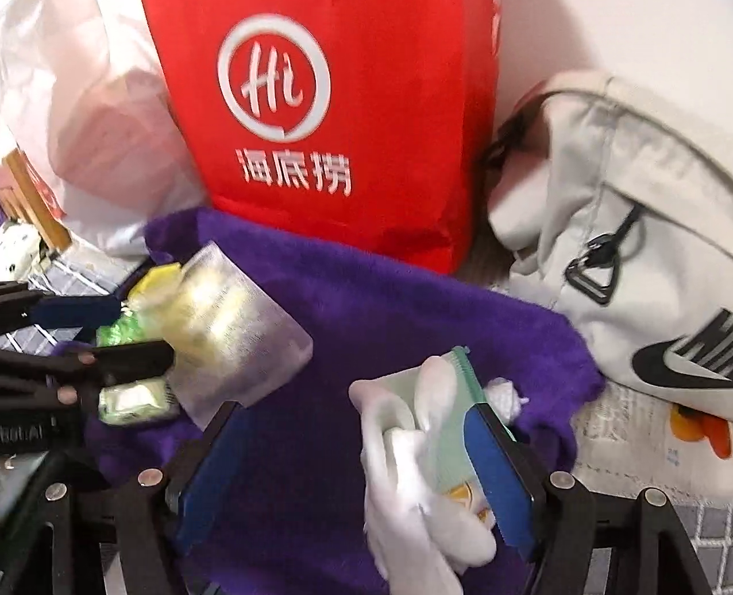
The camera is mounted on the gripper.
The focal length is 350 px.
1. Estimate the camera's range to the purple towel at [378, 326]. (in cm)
23.7 cm.
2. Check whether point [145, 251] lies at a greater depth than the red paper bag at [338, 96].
Yes.
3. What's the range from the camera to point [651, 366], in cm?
16.5 cm, roughly.
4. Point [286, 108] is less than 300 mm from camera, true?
Yes.
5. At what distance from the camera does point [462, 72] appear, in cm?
About 14.1 cm from the camera.
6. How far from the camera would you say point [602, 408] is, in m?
Around 0.190 m.
